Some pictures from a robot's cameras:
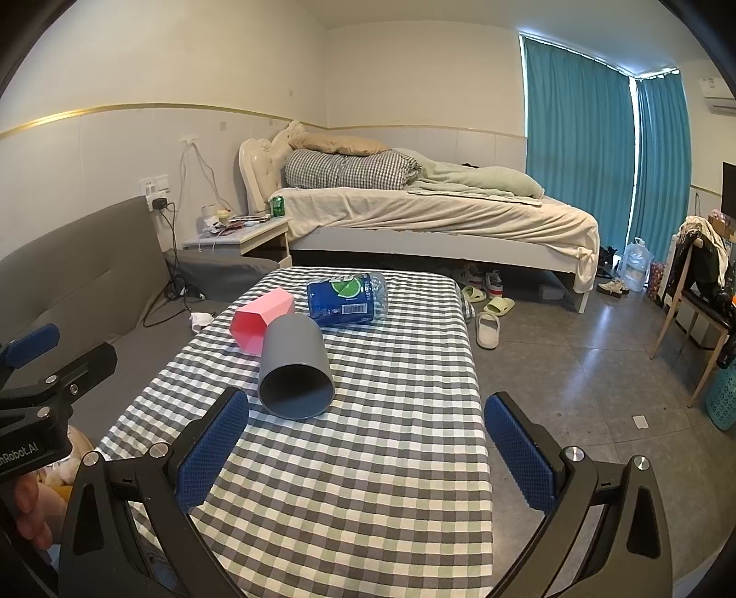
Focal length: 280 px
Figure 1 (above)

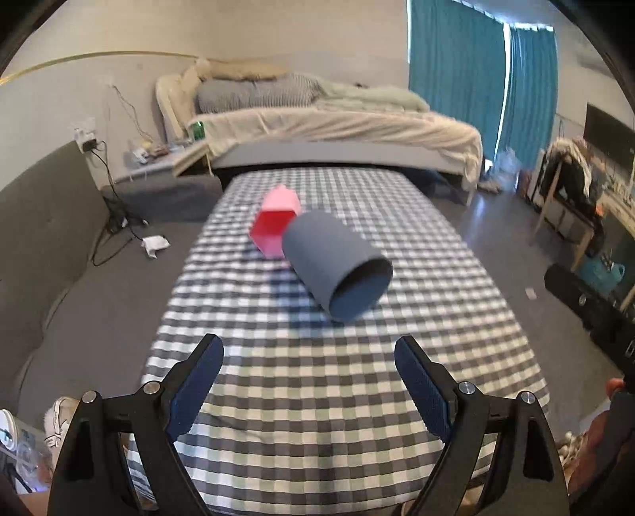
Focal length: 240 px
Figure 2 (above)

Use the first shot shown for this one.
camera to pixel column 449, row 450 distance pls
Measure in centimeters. Approximately 22.4 cm.
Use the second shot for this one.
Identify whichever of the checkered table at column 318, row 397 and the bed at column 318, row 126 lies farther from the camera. Farther: the bed
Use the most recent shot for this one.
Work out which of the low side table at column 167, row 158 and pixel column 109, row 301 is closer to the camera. Pixel column 109, row 301 is nearer the lens.
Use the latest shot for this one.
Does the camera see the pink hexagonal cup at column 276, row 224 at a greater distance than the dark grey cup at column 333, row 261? Yes.
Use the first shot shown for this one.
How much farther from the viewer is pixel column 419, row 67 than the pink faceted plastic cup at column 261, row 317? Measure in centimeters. I'd say 178.9 cm.
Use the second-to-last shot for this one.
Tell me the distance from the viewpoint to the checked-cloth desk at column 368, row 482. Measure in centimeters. Maybe 19.9 cm.
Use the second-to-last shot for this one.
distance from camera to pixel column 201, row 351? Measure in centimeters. Around 35.3 cm.
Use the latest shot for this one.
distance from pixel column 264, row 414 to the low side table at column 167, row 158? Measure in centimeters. Best guess: 120.5 cm.
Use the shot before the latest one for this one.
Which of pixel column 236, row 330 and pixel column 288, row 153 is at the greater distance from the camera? Pixel column 288, row 153 is more distant.
